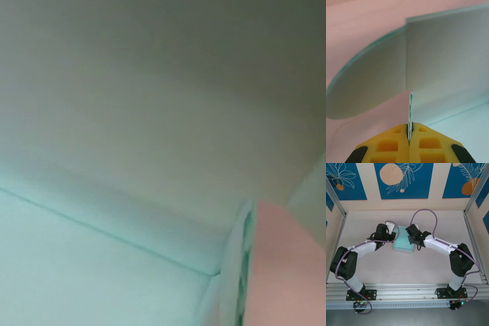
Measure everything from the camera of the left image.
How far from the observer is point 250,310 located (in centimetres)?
19.9

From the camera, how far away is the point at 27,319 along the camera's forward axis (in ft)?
0.622

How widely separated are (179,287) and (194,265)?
0.040 ft

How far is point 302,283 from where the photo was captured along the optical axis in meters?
0.201

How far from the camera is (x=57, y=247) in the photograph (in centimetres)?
20.2

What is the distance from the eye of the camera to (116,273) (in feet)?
0.645

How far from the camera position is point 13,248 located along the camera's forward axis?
0.203 m

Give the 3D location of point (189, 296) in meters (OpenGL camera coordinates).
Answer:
(0.011, -0.057, -0.191)

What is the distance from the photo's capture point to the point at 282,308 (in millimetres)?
198

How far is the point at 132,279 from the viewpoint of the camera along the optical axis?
195 mm

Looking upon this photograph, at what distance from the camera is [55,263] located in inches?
7.85

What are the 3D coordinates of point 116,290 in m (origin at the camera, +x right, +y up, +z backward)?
(-0.020, -0.054, -0.194)

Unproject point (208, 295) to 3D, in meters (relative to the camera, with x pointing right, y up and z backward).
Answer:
(0.019, -0.056, -0.188)
